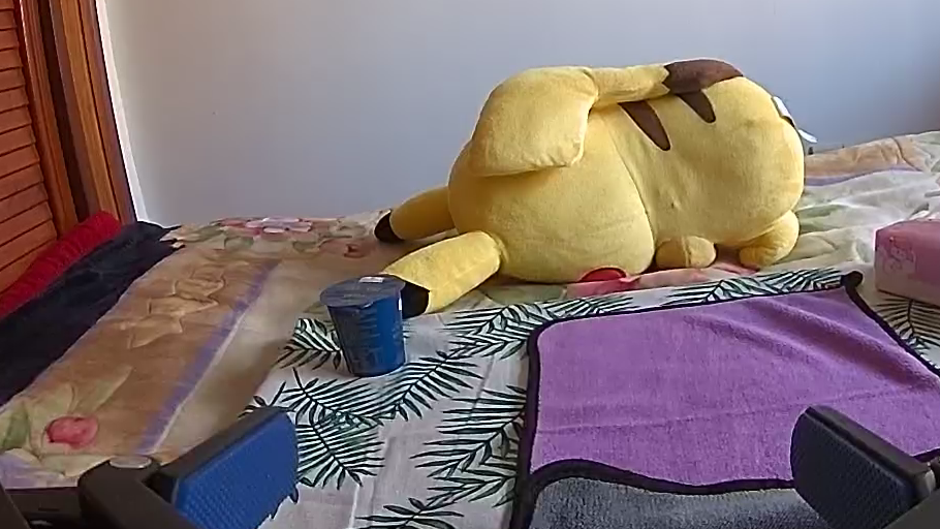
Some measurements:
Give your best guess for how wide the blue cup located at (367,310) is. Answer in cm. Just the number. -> 5.5
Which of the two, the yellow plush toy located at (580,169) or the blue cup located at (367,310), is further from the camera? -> yellow plush toy
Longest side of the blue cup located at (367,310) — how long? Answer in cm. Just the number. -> 7.9
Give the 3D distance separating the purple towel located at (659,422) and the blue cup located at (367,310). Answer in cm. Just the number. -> 24.0
